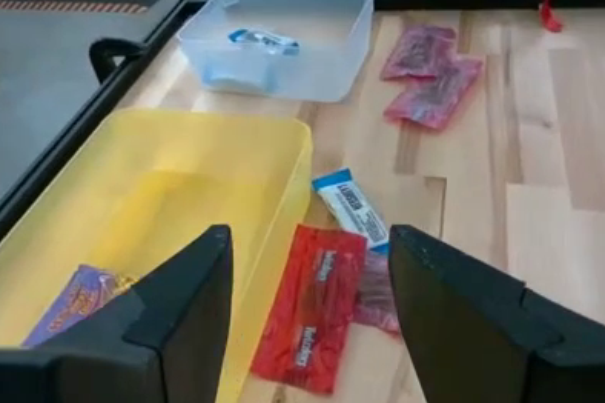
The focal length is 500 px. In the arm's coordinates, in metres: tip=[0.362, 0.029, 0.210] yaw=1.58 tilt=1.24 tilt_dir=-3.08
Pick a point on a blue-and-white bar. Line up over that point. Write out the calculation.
Blue-and-white bar: pixel (352, 209)
Spot straight below the gripper: below the image
Gap right in the image ≈ 0.025 m
Gap up in the image ≈ 0.195 m
Image right, in the arm's axes = (cos(yaw), sin(yaw)) = (cos(1.58), sin(1.58)) = (-0.009, 1.000)
Image up, in the arm's axes = (-sin(yaw), cos(yaw)) = (-1.000, -0.009)
Move = gap right × image right + gap up × image up = 0.025 × (-0.009, 1.000) + 0.195 × (-1.000, -0.009) = (-0.195, 0.023) m
Target = tip + move = (0.362, 0.029) + (-0.195, 0.023) = (0.167, 0.052) m
Distance to move = √((-0.195)² + 0.023²) = 0.196 m
Lined up to begin with (within 0.02 m)? 0.196 ≥ 0.02, so no
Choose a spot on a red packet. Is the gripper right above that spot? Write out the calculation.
Red packet: pixel (307, 308)
Spot straight below the gripper: below the image
Gap right in the image ≈ -0.015 m
Gap up in the image ≈ 0.116 m
Image right, in the arm's axes = (cos(yaw), sin(yaw)) = (cos(1.58), sin(1.58)) = (-0.009, 1.000)
Image up, in the arm's axes = (-sin(yaw), cos(yaw)) = (-1.000, -0.009)
Move = gap right × image right + gap up × image up = -0.015 × (-0.009, 1.000) + 0.116 × (-1.000, -0.009) = (-0.116, -0.016) m
Target = tip + move = (0.362, 0.029) + (-0.116, -0.016) = (0.246, 0.013) m
Distance to move = √((-0.116)² + (-0.016)²) = 0.117 m
Lined up (within 0.02 m)? 0.117 ≥ 0.02, so no
